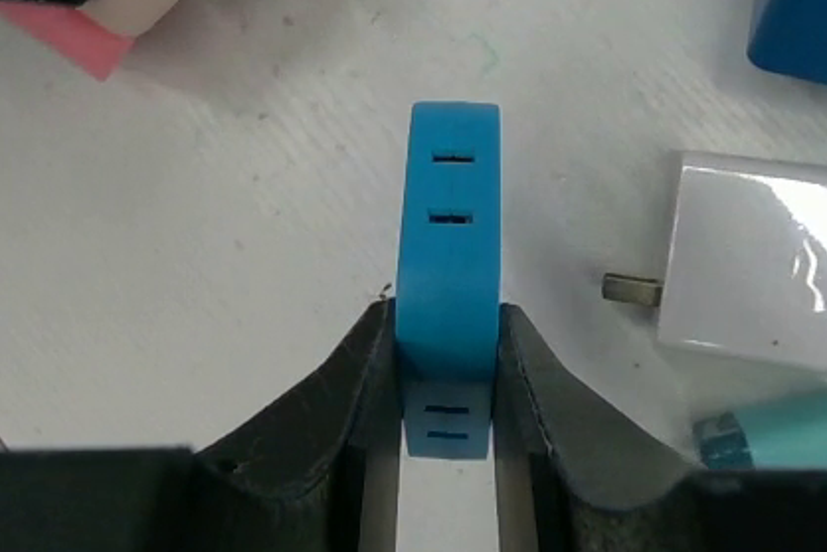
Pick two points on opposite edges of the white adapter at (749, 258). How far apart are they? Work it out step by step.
Physical span ≈ 5.1 cm
Endpoints: (736, 355), (764, 161)
Span in the image = √((764 − 736)² + (355 − 161)²) = 196 px
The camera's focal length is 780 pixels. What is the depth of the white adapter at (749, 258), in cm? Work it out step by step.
Distance = focal length × physical span ÷ span in the image = 780 × 5.1 ÷ 196 = 20.3 cm
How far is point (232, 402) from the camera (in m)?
0.27
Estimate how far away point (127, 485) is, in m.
0.03
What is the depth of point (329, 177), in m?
0.25
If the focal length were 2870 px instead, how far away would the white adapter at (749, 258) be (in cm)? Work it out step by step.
Distance = focal length × physical span ÷ span in the image = 2870 × 5.1 ÷ 196 = 74.7 cm
